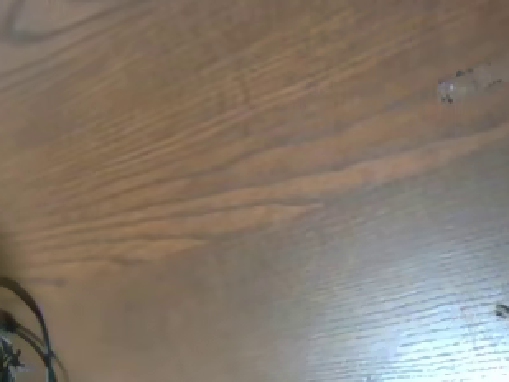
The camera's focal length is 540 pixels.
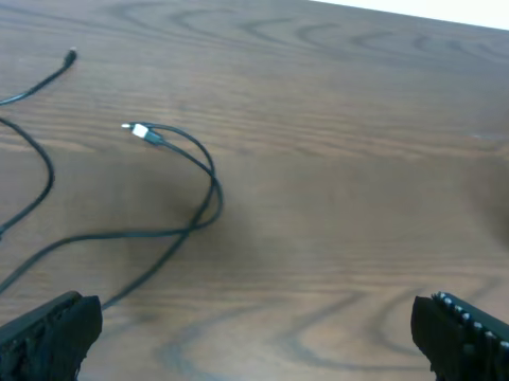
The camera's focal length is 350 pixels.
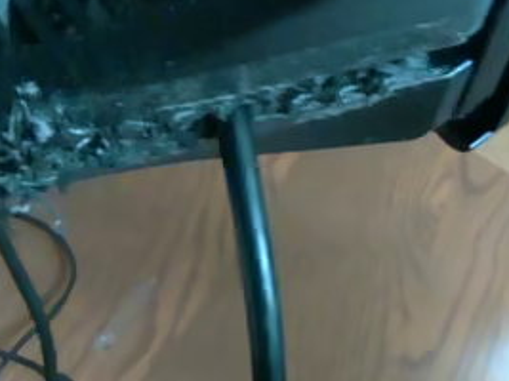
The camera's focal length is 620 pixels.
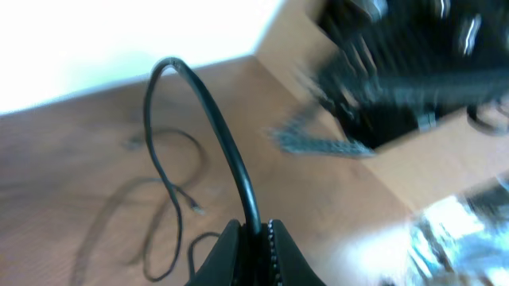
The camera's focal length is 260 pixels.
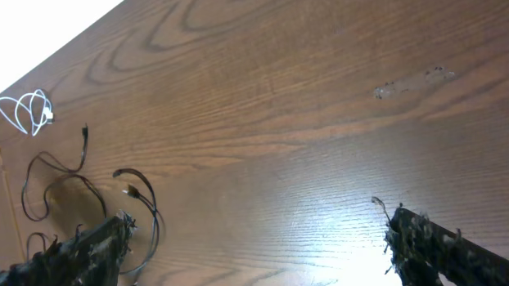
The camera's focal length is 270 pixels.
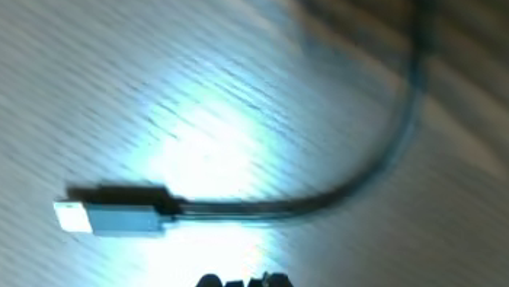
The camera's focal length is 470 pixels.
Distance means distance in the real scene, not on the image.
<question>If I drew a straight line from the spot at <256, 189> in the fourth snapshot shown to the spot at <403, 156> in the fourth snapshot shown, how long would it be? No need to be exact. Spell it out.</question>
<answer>fifty-three centimetres</answer>
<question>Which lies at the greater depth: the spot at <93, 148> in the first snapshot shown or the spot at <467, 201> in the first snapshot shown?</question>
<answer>the spot at <93, 148> in the first snapshot shown</answer>
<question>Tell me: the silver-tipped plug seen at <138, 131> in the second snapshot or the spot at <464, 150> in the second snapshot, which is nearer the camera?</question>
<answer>the silver-tipped plug seen at <138, 131> in the second snapshot</answer>
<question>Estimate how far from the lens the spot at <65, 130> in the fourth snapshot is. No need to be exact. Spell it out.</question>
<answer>forty-four centimetres</answer>
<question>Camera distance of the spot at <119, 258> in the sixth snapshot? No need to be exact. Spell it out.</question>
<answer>nineteen centimetres</answer>
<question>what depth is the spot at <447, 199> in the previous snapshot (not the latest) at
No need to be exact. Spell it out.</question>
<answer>thirty-one centimetres</answer>
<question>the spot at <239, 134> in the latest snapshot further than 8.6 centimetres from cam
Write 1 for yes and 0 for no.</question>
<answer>1</answer>
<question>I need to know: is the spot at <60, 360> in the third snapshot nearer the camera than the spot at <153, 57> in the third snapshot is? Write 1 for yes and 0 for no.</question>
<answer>0</answer>
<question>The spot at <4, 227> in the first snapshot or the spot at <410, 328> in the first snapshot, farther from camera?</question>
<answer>the spot at <4, 227> in the first snapshot</answer>
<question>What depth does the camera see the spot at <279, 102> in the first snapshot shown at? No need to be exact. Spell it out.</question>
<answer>thirty-nine centimetres</answer>
